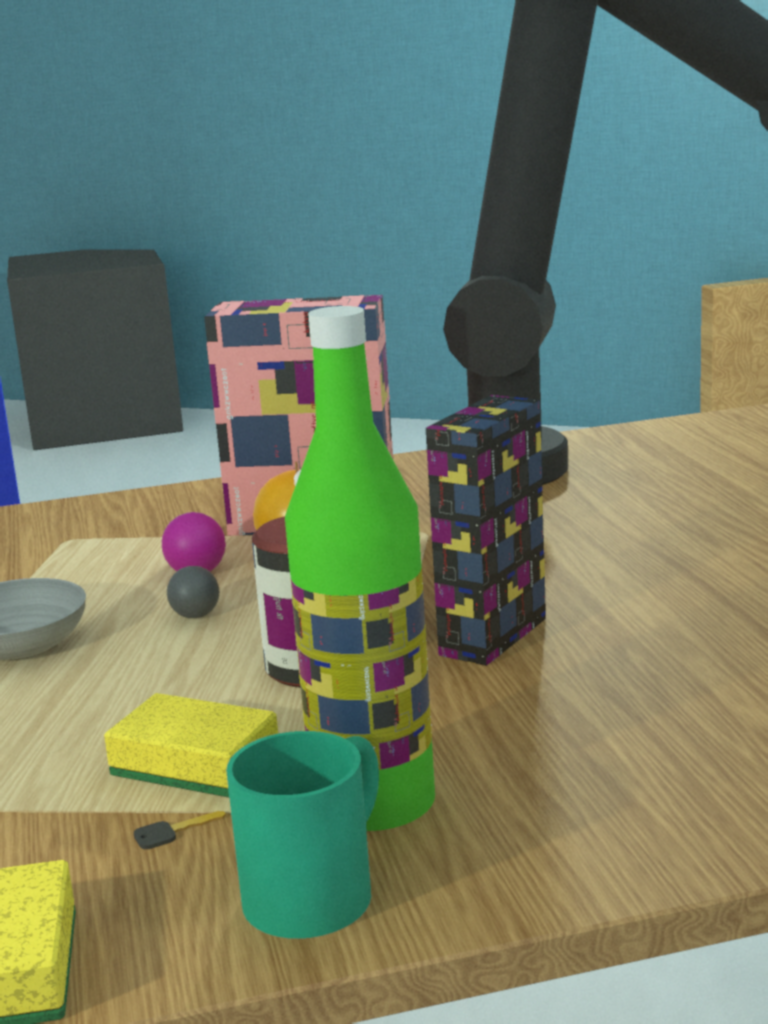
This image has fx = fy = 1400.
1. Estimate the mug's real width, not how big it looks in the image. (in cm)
approx. 6.9 cm
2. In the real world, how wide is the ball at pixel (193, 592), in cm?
approx. 4.2 cm
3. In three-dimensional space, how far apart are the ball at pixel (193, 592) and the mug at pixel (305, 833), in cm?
approx. 43.1 cm
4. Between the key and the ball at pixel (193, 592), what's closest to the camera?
the key
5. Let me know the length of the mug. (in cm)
approx. 10.8 cm
